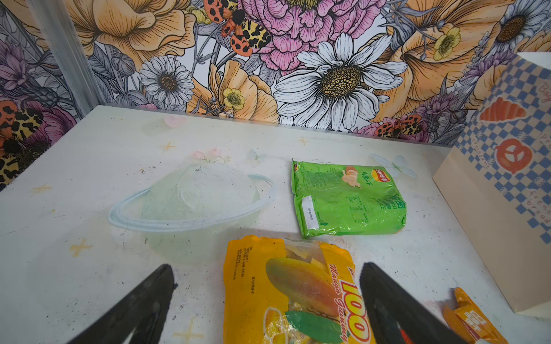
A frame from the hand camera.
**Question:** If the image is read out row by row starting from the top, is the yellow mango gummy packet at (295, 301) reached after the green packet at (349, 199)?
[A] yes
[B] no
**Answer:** [A]

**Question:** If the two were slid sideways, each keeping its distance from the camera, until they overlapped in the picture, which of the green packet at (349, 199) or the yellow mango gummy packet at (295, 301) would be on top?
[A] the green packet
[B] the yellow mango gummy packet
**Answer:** [B]

